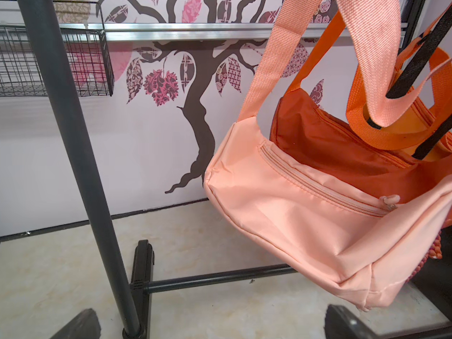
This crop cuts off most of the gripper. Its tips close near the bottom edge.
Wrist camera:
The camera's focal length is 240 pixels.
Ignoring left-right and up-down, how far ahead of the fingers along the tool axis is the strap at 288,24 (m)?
0.243
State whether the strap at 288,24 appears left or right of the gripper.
right
